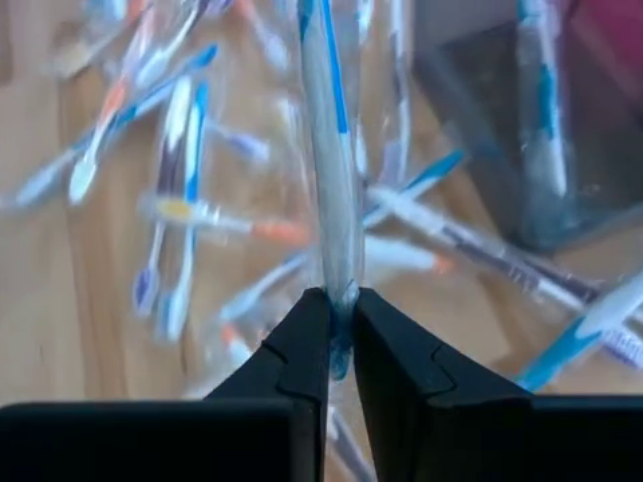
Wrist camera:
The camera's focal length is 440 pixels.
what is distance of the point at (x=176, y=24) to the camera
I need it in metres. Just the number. 0.358
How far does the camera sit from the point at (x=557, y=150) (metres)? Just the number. 0.252
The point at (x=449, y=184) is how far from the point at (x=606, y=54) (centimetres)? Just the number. 15.2
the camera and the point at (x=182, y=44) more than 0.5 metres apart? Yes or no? no
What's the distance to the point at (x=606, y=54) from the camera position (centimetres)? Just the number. 30.9
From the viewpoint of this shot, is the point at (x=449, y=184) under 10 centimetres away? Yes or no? no
